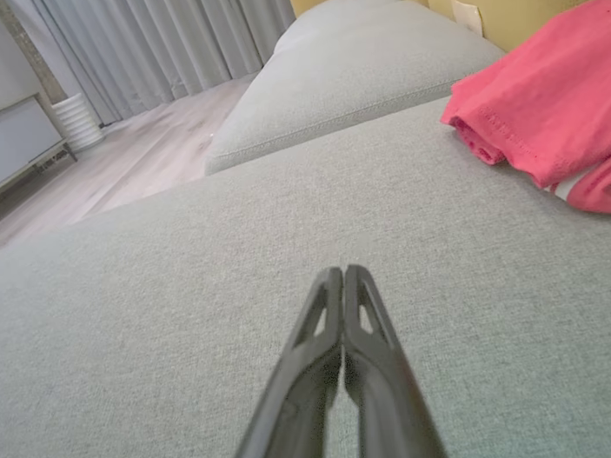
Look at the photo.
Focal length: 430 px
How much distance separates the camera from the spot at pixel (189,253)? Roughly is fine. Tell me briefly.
The camera sees the spot at pixel (189,253) at a depth of 0.3 m.
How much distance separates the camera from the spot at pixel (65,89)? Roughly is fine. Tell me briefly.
The camera sees the spot at pixel (65,89) at a depth of 3.7 m.
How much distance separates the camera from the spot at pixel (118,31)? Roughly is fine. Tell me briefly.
The camera sees the spot at pixel (118,31) at a depth of 3.7 m.
